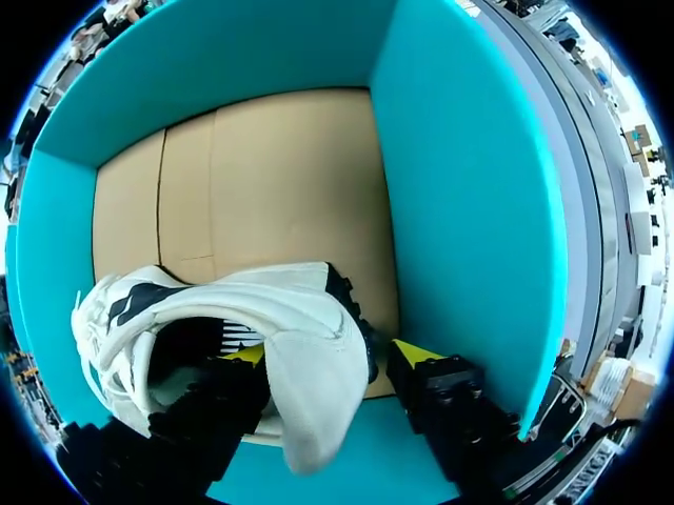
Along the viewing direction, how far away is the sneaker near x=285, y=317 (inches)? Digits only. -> 3.1
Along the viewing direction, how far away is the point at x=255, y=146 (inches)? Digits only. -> 6.3
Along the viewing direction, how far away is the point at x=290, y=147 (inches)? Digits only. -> 6.4
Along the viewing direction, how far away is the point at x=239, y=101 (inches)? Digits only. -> 6.2
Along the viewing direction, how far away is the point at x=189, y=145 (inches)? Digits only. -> 6.1
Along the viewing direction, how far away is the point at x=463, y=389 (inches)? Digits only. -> 2.2
